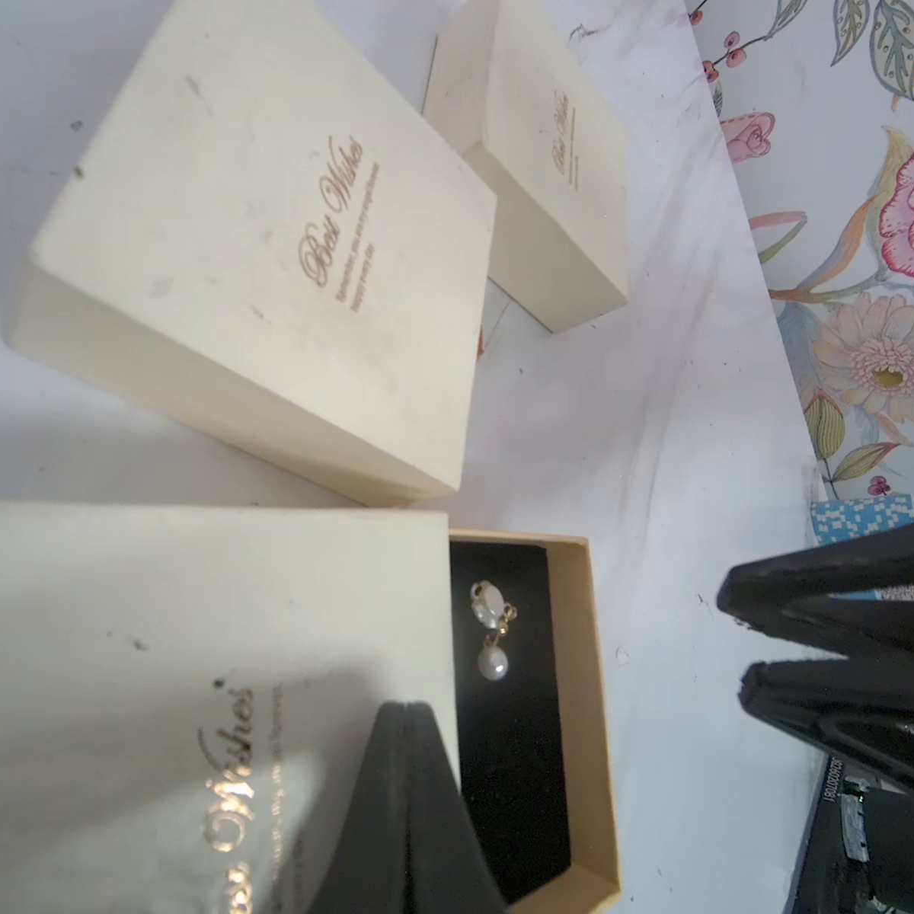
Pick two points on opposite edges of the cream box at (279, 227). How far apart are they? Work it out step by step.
Physical size ≈ 9.0 cm
Edge pixels: (90, 144), (480, 315)
Apparent size = √((480 - 90)² + (315 - 144)²) = 426 px
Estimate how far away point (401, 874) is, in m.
0.061
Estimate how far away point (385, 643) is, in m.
0.095
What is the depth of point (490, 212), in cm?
15.2
